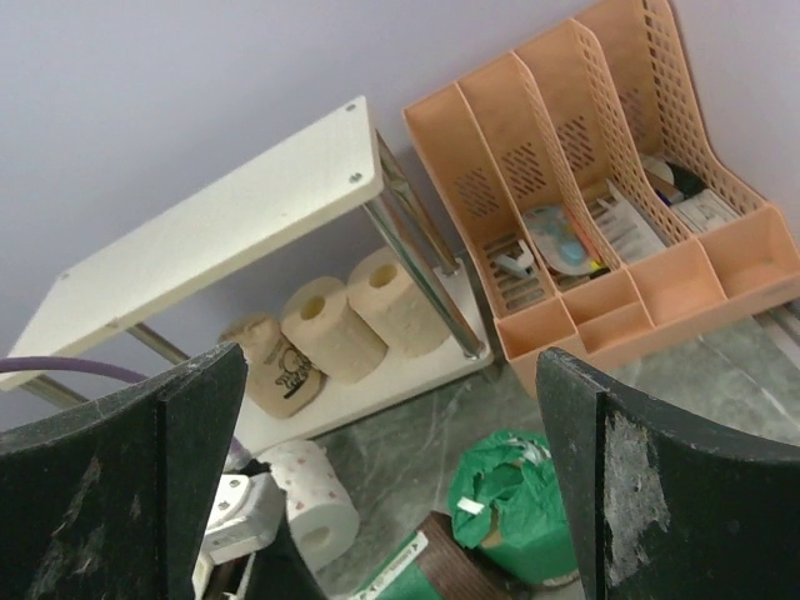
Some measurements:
Relative to the gripper, the label at pixel 418,544 is on the right.
The green roll at pixel 504,499 lies to the gripper's right.
Projected onto the approach axis, the distance from the fingertips to the green roll at pixel 504,499 comes to 54 millimeters.
The distance from the camera to the label at pixel 418,544 comes out to 452 millimeters.
